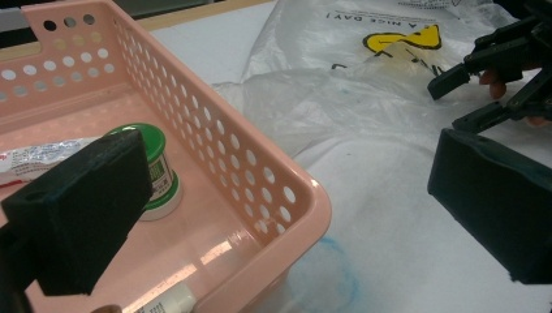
Question: How far away does the point at 289,106 sit from the point where this was shot?
[A] 29.1 centimetres
[B] 17.0 centimetres
[C] 9.9 centimetres
Answer: A

Question: Looking at this photo, is the point at 517,31 farther from the camera than the point at 246,153?
[A] Yes
[B] No
Answer: A

Question: Between the point at 246,153 and the point at 378,164, what's the distance?
[A] 13.9 centimetres
[B] 6.6 centimetres
Answer: A

Question: What is the distance between the camera and the point at 219,76?
[A] 21.3 centimetres
[B] 32.7 centimetres
Answer: B

Question: The point at 267,64 — depth?
[A] 34.4 centimetres
[B] 22.2 centimetres
Answer: A

Question: Which object has the greater depth, the point at 378,164 or the point at 283,153?
[A] the point at 378,164
[B] the point at 283,153
Answer: A

Question: I want to know how far the point at 283,153 is from the point at 219,76.
[A] 22.5 centimetres
[B] 61.0 centimetres
[C] 13.7 centimetres
[D] 37.1 centimetres
Answer: A

